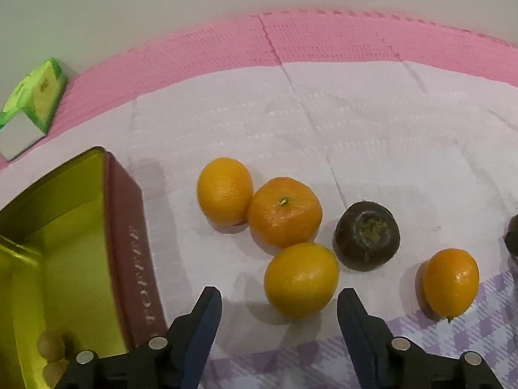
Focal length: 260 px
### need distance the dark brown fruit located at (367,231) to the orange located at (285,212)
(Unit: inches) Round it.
2 inches

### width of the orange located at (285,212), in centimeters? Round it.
4 centimeters

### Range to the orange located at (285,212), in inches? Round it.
5 inches

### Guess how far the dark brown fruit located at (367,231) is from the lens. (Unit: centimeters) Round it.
13 centimeters

